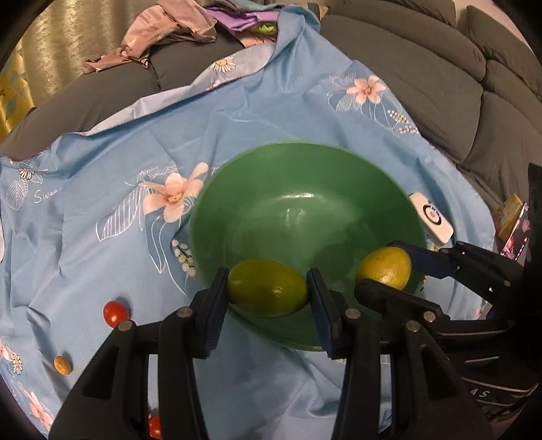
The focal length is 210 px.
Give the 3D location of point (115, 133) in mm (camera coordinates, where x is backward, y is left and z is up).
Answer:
(-350, 363, 203)

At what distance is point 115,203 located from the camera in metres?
0.251

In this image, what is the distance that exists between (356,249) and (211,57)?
574mm

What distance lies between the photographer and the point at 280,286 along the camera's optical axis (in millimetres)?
98

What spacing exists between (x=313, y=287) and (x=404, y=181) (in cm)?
33.4

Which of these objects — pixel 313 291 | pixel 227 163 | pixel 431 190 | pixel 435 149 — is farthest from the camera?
pixel 435 149

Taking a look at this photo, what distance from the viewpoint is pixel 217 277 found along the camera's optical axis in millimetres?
104

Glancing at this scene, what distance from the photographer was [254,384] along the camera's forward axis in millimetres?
131

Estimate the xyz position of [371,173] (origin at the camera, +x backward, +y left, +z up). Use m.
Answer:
(-0.206, -0.110, 0.053)

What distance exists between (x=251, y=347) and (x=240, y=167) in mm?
168

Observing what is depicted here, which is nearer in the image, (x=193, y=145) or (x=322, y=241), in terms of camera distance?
(x=322, y=241)

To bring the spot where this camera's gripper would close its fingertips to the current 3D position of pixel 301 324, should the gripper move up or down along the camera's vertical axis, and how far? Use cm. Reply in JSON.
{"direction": "down", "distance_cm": 4.9}

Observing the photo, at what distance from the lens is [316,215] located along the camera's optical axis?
0.818 ft

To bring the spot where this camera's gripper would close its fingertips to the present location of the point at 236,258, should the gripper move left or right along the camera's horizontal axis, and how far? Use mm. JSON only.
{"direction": "left", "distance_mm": 35}

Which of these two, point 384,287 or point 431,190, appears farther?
point 431,190

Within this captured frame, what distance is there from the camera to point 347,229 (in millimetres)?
237

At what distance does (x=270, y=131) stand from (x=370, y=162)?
22.7cm

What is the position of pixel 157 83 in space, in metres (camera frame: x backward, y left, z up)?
(-0.381, 0.289, 0.349)

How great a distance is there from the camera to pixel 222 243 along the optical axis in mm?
198

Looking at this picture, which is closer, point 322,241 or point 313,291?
point 313,291

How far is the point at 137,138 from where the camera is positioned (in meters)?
0.356

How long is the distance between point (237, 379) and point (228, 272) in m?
0.110

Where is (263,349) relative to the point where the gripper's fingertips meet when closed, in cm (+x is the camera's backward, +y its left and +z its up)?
(-1.1, 0.6, -6.6)

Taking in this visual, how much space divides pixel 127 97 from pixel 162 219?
1.281 feet

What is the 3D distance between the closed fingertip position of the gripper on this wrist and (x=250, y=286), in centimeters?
3.5

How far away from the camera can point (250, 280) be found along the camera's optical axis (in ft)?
0.322

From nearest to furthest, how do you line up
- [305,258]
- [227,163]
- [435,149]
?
[227,163]
[305,258]
[435,149]
